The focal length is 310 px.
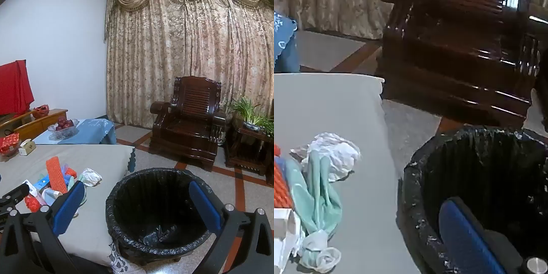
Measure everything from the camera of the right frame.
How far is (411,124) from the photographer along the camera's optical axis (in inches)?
58.01

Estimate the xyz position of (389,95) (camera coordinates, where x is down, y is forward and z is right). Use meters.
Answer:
(-0.217, 1.617, -0.111)

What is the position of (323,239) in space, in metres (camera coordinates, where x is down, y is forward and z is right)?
(0.113, 0.319, -0.090)

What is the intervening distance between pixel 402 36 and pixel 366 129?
0.99 m

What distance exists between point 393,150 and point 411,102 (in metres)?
1.13

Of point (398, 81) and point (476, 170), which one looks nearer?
point (476, 170)

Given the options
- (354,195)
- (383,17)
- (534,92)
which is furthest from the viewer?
(383,17)

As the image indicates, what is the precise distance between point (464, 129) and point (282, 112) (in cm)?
33.1

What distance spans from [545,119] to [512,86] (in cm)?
45.0

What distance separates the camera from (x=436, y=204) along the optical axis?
527mm

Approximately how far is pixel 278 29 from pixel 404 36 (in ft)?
1.97

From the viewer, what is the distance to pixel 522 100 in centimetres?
140.2

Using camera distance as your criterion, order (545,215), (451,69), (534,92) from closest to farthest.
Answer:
(545,215), (451,69), (534,92)

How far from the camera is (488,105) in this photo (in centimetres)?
146.0

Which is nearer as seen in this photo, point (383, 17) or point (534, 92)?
point (534, 92)

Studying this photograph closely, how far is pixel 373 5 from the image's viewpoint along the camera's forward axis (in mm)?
2197

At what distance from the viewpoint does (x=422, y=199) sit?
396 mm

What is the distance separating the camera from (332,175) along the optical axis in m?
0.43

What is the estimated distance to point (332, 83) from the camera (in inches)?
25.99

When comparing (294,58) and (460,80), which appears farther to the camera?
(460,80)

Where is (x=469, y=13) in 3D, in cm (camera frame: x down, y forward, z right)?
(-72.5, 178.2, 39.4)

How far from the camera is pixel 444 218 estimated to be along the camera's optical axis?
0.12 m

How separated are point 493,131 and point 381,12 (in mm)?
1945
